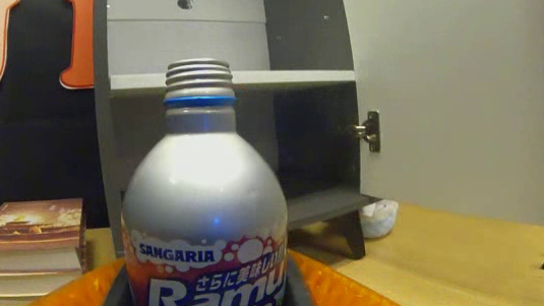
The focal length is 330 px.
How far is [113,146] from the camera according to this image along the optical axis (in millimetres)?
291

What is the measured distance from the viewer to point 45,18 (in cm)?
54.7

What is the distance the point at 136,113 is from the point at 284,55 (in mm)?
313

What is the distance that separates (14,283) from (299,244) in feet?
1.490

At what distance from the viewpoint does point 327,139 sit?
0.523 meters

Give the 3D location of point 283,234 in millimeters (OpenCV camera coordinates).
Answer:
(5, 32, 111)

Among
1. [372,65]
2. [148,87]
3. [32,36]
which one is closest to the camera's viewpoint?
[148,87]

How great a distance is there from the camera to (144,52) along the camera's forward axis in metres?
0.544

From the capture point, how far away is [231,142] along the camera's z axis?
106 mm

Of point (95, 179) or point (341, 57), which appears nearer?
point (341, 57)

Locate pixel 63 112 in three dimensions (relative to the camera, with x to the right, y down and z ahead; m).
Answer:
(-0.462, -0.093, 0.612)

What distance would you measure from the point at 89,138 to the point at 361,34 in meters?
0.610

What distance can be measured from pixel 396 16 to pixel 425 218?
46.3 cm

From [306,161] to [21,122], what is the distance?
0.622m

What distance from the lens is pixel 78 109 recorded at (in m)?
0.629

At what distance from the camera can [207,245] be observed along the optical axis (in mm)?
90

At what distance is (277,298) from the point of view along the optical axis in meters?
0.111

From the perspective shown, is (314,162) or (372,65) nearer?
(372,65)

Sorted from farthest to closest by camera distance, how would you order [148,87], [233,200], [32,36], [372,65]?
[32,36]
[372,65]
[148,87]
[233,200]

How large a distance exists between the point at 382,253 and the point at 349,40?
0.386 meters

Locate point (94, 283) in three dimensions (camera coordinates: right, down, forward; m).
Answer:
(-0.065, 0.061, 0.105)

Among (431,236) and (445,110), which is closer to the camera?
(445,110)

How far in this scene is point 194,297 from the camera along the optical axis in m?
0.093
